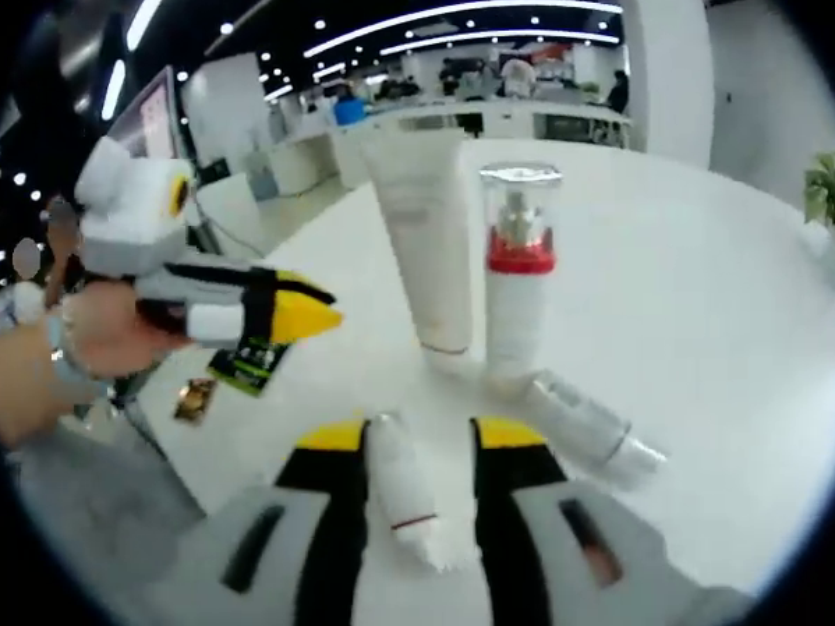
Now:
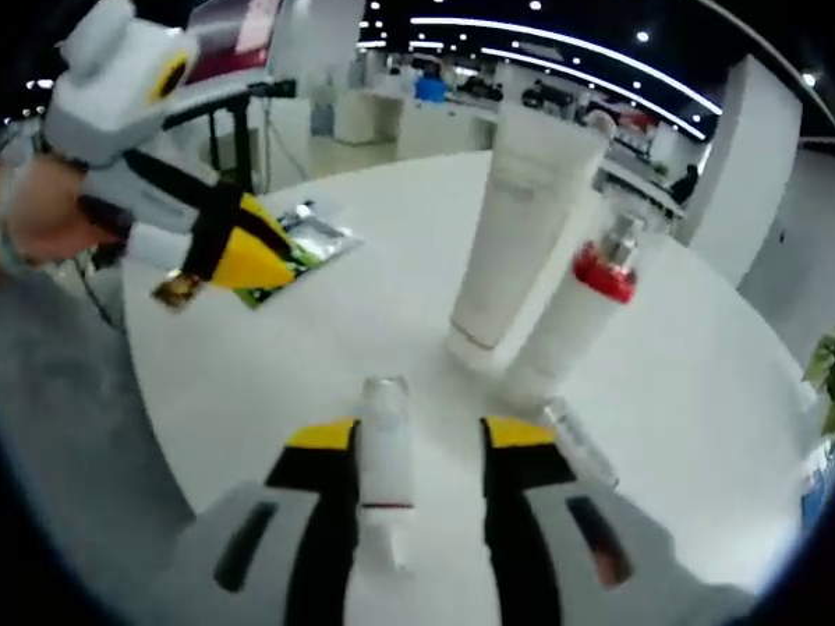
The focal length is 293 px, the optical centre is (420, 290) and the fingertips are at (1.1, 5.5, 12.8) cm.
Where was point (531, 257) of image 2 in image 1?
[455, 262]
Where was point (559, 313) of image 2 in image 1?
[496, 306]
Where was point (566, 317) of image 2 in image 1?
[503, 307]
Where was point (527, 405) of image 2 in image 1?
[513, 390]
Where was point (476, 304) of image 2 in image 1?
[430, 323]
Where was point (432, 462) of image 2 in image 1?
[439, 470]
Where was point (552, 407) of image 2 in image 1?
[539, 379]
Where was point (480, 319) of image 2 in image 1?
[440, 333]
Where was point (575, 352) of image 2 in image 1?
[529, 330]
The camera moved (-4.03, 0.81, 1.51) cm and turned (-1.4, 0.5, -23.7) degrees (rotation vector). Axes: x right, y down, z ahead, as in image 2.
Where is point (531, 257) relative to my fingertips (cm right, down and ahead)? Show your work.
Match in image 1: (455, 262)
Lens distortion: too large to triangulate
Estimated depth ≈ 15.5 cm
Right of the camera ≈ 6.2 cm
Down from the camera ≈ -1.9 cm
Offset = (right, down, depth) - fingertips = (6.2, -1.9, 15.5) - (1.1, 5.5, 12.8) = (5.1, -7.4, 2.7) cm
Would the fingertips close on that exact spot? no
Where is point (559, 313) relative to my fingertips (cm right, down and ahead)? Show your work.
Match in image 1: (496, 306)
Lens distortion: too large to triangulate
Estimated depth ≈ 14.6 cm
Right of the camera ≈ 7.6 cm
Down from the camera ≈ 1.2 cm
Offset = (right, down, depth) - fingertips = (7.6, 1.2, 14.6) - (1.1, 5.5, 12.8) = (6.5, -4.3, 1.8) cm
Would the fingertips close on that exact spot? no
